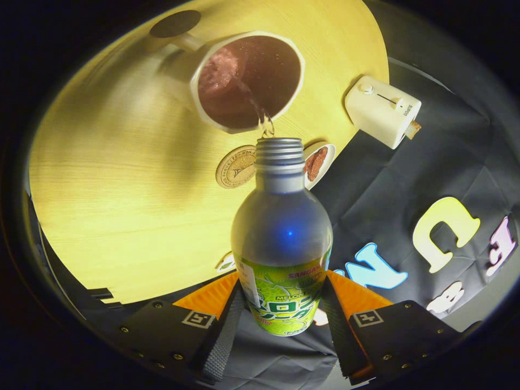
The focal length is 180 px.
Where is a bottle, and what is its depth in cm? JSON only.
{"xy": [282, 226], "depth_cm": 8.4}
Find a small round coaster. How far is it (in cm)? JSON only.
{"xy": [234, 169], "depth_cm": 27.6}
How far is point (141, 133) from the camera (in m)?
0.127
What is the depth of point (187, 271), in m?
0.388
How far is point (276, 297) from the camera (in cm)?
9.7
